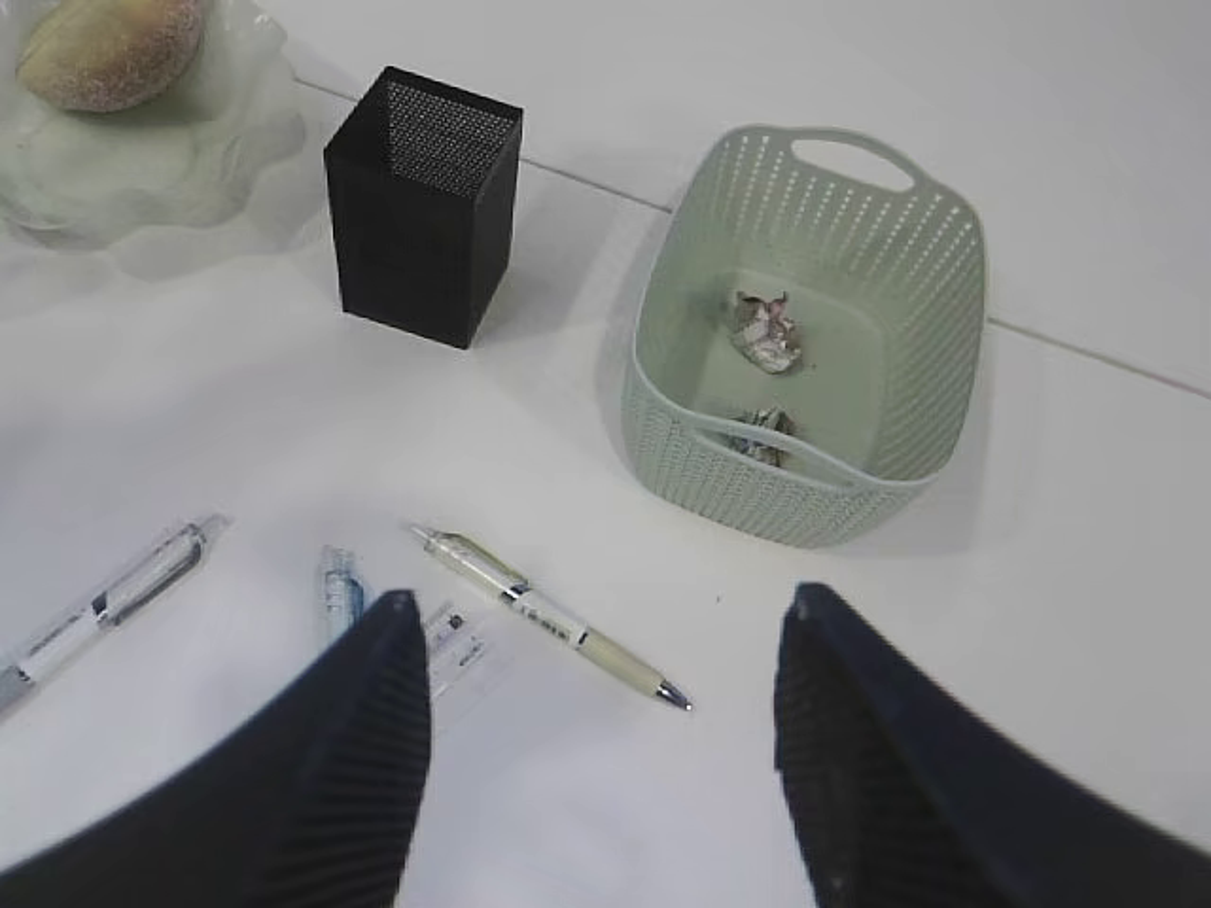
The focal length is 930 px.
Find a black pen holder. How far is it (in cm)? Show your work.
Location: (422, 159)
Edge pixels: (379, 320), (454, 88)
Apparent span = √((454 − 379)² + (320 − 88)²) = 244 px
Real span ≈ 12.5 cm
Depth = focal length × real span / apparent span = 930 × 12.5 / 244 = 47.6 cm
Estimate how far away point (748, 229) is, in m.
0.546
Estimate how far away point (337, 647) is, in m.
0.099
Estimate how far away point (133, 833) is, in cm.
6.8
